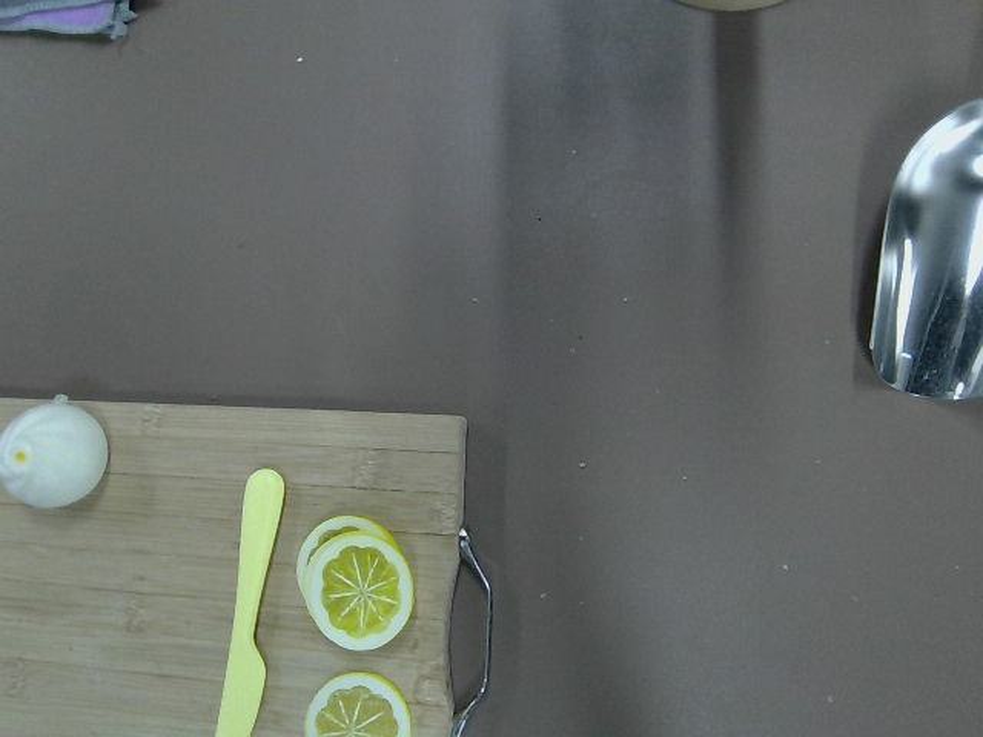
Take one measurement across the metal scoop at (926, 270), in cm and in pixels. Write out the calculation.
Physical size ≈ 13.1 cm
Opposite edges: (926, 132), (926, 395)
Apparent size = 395 - 132 = 263 px
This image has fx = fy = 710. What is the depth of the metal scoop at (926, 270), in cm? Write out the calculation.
Distance from the camera = focal length × physical size / apparent size = 710 × 13.1 / 263 = 35.4 cm
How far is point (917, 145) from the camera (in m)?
0.35
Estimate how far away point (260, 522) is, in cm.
39.5
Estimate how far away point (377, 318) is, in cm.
42.1
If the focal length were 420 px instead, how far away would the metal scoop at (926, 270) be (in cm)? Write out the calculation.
Distance from the camera = focal length × physical size / apparent size = 420 × 13.1 / 263 = 20.9 cm
